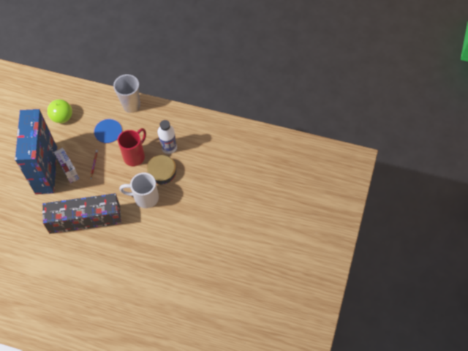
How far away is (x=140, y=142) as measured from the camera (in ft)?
6.988

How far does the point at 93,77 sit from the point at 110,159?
3.229 ft

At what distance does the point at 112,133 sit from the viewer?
2.257 metres

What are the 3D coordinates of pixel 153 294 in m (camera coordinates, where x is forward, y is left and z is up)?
(2.021, 0.221, -0.325)

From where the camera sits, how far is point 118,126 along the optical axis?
226.7 centimetres

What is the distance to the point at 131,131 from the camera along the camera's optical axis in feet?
7.037

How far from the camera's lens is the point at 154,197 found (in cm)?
211.4

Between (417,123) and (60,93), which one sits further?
(417,123)

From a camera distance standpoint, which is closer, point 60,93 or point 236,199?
point 236,199

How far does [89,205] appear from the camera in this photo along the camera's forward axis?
206.6 cm

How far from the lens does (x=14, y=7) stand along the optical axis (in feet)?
10.791

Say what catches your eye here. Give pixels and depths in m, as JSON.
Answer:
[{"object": "coaster", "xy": [107, 131], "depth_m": 2.261}, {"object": "can", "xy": [161, 169], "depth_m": 2.160}]

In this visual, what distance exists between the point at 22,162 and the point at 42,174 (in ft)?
0.267

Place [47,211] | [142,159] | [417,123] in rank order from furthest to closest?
1. [417,123]
2. [142,159]
3. [47,211]

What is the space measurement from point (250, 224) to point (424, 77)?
1.333 m

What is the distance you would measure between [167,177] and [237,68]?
108.5 cm

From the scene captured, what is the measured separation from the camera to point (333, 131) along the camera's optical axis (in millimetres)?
2959

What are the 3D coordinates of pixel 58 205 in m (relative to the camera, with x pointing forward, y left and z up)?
(2.067, 0.490, -0.085)
